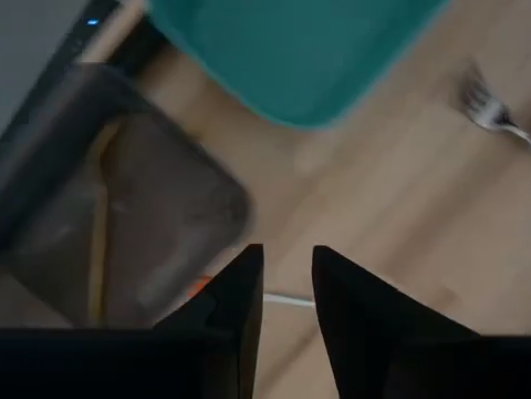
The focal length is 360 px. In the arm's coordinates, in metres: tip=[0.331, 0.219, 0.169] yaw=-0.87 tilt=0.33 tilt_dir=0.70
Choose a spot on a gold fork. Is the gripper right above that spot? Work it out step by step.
Gold fork: at (100, 222)
Spot straight below the gripper: (275, 223)
Error right in the image ≈ -0.137 m
Error up in the image ≈ 0.002 m
Image right, in the arm's axes = (cos(yaw), sin(yaw)) = (cos(-0.87), sin(-0.87)) = (0.645, -0.764)
Image up, in the arm's axes = (-sin(yaw), cos(yaw)) = (0.764, 0.645)
Move = error right · image right + error up · image up = -0.137 · (0.645, -0.764) + 0.002 · (0.764, 0.645) = (-0.087, 0.106) m
Goal = tip + move = (0.331, 0.219) + (-0.087, 0.106) = (0.244, 0.325) m
Length of the move = √((-0.087)² + 0.106²) = 0.137 m
Lined up (within 0.02 m)? 0.137 ≥ 0.02, so no
